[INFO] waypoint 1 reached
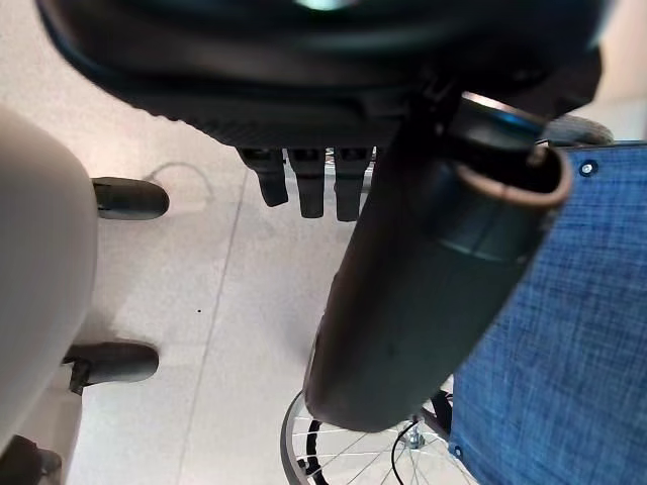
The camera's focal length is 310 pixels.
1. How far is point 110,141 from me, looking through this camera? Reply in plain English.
The z-distance from the camera to point 110,141 is 19.5 inches.
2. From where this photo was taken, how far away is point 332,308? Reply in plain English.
From the viewpoint of this photo, point 332,308 is 2.6 inches away.
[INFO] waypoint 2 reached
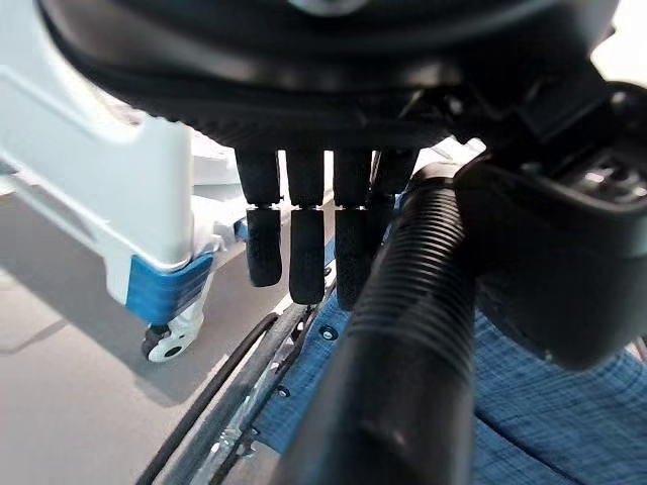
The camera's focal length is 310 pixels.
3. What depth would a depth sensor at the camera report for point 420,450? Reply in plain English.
In camera coordinates, point 420,450 has a depth of 1.6 inches.
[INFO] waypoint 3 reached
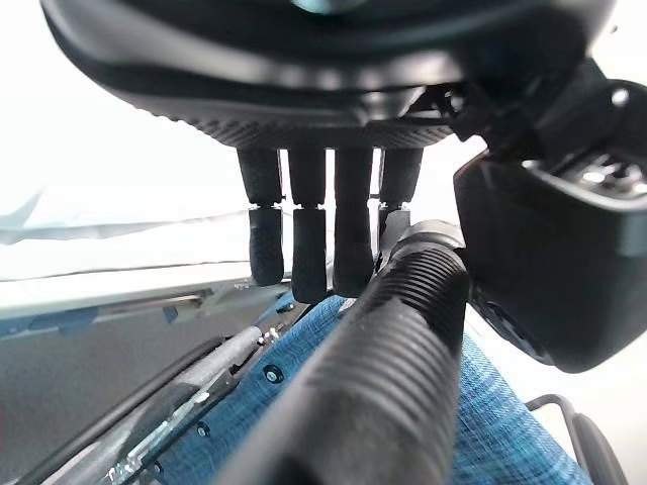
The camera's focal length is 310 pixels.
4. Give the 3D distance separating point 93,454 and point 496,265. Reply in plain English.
The Euclidean distance from point 93,454 to point 496,265 measures 8.9 inches.
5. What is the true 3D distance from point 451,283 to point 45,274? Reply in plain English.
In the real scene, point 451,283 and point 45,274 are separated by 11.9 inches, point to point.
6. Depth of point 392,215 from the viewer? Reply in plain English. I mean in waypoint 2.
Looking through the camera, point 392,215 is about 3.5 inches away.
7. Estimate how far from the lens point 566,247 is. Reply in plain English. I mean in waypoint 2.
The depth at point 566,247 is 1.8 inches.
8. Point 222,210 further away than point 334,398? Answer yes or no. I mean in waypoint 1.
Yes.
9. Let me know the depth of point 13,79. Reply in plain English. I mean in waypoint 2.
Point 13,79 appears at a camera distance of 10.0 inches.
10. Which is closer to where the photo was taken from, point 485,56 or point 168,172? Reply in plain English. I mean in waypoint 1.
Of point 485,56 and point 168,172, the one in front from the camera's view is point 485,56.
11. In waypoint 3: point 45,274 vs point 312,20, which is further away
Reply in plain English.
From the camera's viewpoint, the farther of point 45,274 and point 312,20 is point 45,274.
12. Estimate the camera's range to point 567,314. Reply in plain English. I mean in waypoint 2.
In camera coordinates, point 567,314 has a depth of 2.0 inches.
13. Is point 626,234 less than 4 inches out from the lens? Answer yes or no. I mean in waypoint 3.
Yes.
